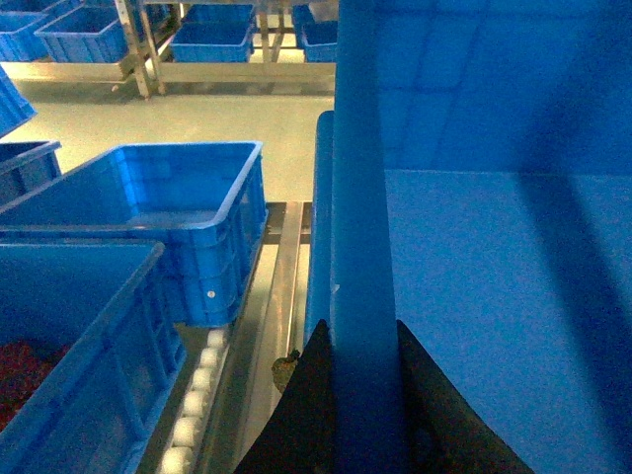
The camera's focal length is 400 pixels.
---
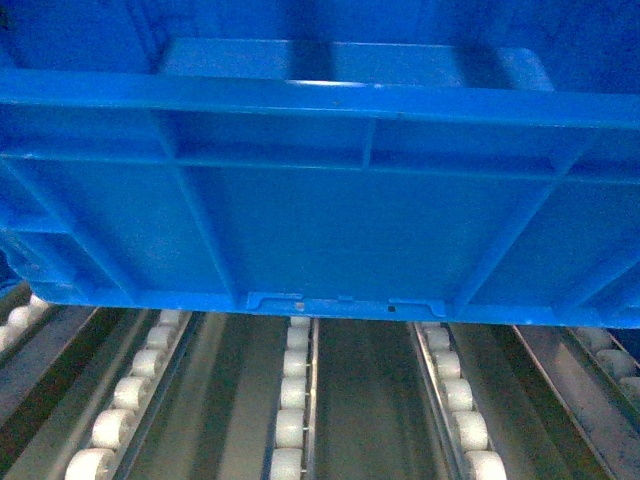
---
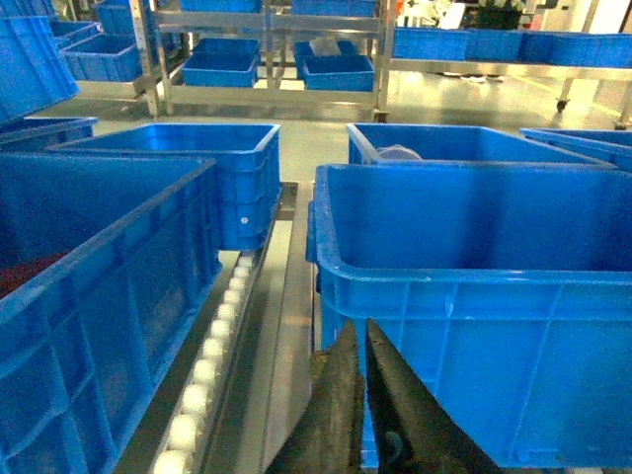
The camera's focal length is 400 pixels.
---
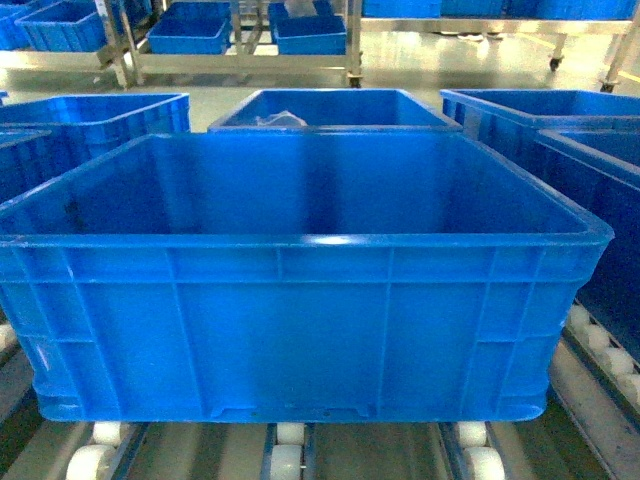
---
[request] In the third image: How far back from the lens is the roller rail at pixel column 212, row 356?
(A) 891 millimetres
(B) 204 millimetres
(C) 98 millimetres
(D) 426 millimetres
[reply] (D) 426 millimetres
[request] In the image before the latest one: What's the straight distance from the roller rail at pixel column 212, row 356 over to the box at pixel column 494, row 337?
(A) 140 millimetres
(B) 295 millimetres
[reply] (B) 295 millimetres
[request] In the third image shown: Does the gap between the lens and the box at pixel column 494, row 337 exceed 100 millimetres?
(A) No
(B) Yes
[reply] (B) Yes
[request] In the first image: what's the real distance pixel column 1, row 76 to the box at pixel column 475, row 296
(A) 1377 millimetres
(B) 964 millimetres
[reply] (B) 964 millimetres
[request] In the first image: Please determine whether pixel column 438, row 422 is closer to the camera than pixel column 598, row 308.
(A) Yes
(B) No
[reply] (A) Yes
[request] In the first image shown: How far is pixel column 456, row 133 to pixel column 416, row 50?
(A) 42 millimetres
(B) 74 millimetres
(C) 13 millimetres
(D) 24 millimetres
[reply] (B) 74 millimetres
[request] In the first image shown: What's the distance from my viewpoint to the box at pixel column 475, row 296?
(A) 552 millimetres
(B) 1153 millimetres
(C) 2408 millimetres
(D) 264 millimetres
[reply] (D) 264 millimetres
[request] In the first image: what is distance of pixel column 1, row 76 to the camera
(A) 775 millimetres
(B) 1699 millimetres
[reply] (A) 775 millimetres
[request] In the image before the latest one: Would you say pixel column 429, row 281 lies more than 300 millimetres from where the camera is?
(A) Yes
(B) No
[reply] (B) No
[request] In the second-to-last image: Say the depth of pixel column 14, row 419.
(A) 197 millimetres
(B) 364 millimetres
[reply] (A) 197 millimetres
